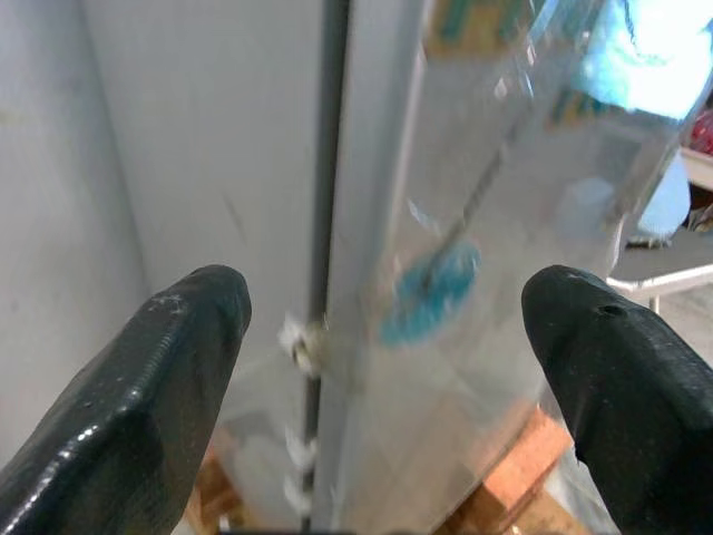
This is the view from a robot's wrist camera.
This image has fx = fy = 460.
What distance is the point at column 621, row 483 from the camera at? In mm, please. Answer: Looks like 70 millimetres.
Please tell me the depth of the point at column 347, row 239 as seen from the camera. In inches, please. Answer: It's roughly 8.8 inches from the lens.
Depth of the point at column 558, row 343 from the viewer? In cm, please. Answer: The camera is 8.6 centimetres from the point at column 558, row 343.
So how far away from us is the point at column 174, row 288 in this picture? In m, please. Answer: 0.082 metres or so.
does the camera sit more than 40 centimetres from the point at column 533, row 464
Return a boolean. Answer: True
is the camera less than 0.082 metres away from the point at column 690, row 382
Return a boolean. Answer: True
